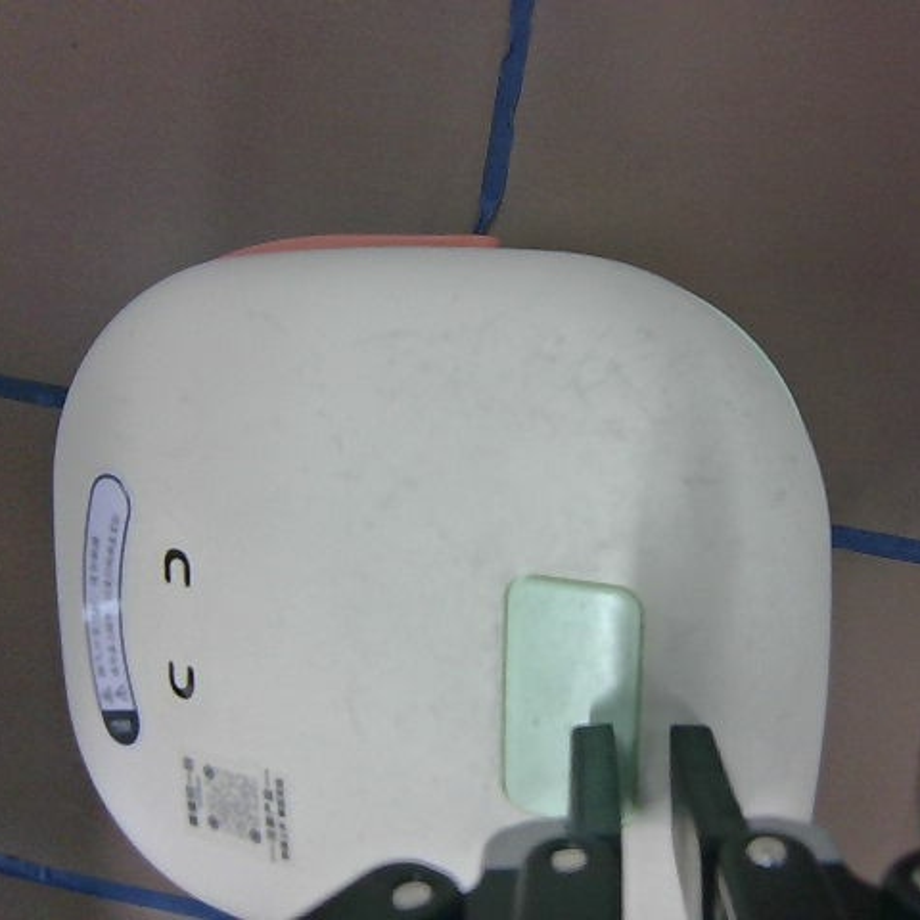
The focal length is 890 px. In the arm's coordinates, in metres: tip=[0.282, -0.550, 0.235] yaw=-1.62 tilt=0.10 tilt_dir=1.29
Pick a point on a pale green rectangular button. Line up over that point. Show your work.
Pale green rectangular button: pixel (572, 673)
Where the gripper would land: (646, 712)
Error right in the image ~ -0.016 m
Error up in the image ~ 0.009 m
Image right, in the arm's axes = (cos(yaw), sin(yaw)) = (cos(-1.62), sin(-1.62)) = (-0.049, -0.999)
Image up, in the arm's axes = (-sin(yaw), cos(yaw)) = (0.999, -0.049)
Move = error right * image right + error up * image up = -0.016 * (-0.049, -0.999) + 0.009 * (0.999, -0.049) = (0.010, 0.016) m
New position = tip + move = (0.282, -0.550) + (0.010, 0.016) = (0.292, -0.534) m
Distance to move = sqrt(0.010**2 + 0.016**2) = 0.019 m
Lined up already (within 0.02 m)? 0.019 < 0.02, so yes
